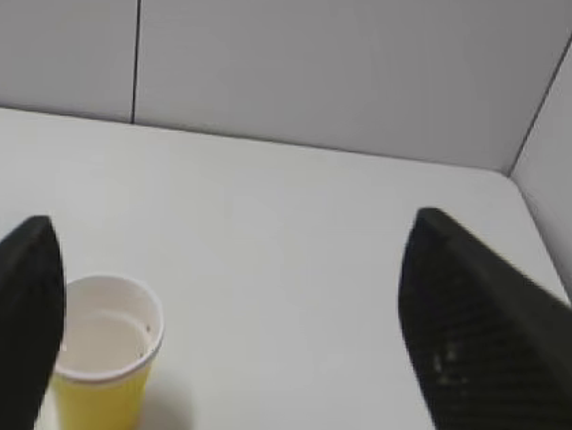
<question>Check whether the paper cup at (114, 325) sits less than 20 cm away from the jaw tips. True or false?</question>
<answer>false</answer>
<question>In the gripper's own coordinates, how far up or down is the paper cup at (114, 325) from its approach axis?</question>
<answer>down 19.2 cm</answer>
